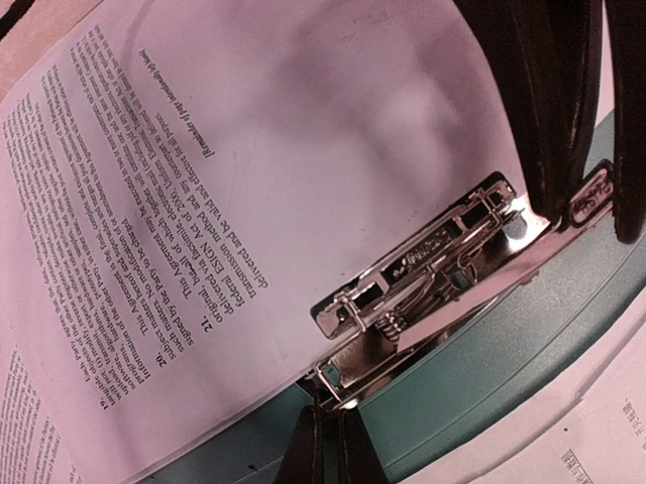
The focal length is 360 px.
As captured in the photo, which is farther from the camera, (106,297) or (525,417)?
(106,297)

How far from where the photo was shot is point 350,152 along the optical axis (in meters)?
0.104

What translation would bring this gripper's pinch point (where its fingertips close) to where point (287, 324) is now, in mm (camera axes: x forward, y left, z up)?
(7, 13, 29)

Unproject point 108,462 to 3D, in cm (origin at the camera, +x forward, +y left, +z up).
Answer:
(10.6, 9.0, -8.8)

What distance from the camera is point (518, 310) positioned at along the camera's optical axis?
0.093 m

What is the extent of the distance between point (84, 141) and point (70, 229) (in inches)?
1.51

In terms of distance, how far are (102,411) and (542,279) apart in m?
0.163

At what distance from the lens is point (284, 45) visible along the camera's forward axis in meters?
0.115

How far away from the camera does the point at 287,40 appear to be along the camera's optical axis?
115mm

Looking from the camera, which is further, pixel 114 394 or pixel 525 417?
pixel 114 394

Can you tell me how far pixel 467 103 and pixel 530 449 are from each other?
0.367ft

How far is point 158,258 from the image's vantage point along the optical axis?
4.39 inches

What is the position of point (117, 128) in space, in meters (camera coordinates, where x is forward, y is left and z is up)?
(0.120, 0.085, 0.049)

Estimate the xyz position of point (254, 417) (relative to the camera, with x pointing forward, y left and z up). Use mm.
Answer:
(101, 23, -53)

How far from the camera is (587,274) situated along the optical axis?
3.54 inches

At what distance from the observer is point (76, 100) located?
12.8cm

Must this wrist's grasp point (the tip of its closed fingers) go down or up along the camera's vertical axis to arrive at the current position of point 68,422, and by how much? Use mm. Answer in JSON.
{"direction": "down", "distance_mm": 26}

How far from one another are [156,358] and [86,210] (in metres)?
0.066

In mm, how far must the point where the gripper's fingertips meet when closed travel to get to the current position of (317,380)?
14

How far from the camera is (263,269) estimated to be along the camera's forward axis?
105 millimetres

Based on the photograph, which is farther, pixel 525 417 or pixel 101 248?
pixel 101 248

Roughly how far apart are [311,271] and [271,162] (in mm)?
37

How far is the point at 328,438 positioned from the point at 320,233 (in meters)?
0.061

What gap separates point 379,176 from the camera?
101 mm

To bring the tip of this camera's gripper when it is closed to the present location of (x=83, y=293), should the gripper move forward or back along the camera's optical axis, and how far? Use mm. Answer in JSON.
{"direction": "forward", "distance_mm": 22}
